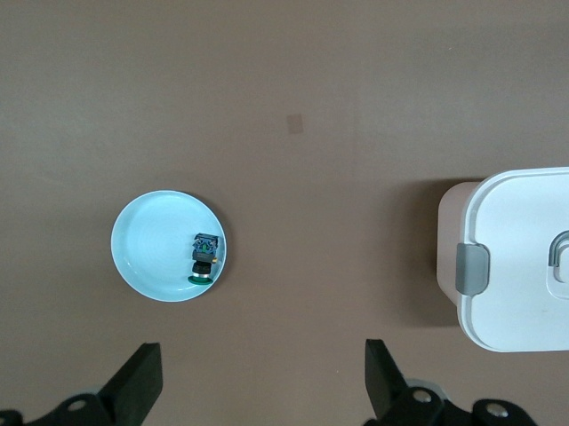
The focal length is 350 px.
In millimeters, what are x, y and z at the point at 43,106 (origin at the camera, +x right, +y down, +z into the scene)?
(-383, -172, 535)

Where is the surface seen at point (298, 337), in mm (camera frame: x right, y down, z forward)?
(19, 211, 599)

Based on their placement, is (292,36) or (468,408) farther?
(468,408)

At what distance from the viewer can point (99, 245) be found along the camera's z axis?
570mm

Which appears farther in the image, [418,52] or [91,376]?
[91,376]

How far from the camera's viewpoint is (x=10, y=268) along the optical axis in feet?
1.889

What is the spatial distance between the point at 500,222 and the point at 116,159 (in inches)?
21.81

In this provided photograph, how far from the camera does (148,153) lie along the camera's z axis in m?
0.547

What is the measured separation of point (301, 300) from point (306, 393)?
0.178 metres

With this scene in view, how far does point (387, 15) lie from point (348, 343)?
0.537m

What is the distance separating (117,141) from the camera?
1.784ft

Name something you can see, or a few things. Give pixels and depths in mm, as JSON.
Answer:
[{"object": "blue plate", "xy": [147, 249], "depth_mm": 570}]

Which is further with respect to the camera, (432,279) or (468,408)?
(468,408)

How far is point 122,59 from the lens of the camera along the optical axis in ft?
1.721

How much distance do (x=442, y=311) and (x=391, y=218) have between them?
0.189 m

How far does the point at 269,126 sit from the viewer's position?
54.2cm

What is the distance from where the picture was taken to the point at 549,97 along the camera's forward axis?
538 millimetres

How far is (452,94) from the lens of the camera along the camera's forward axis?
0.537 metres
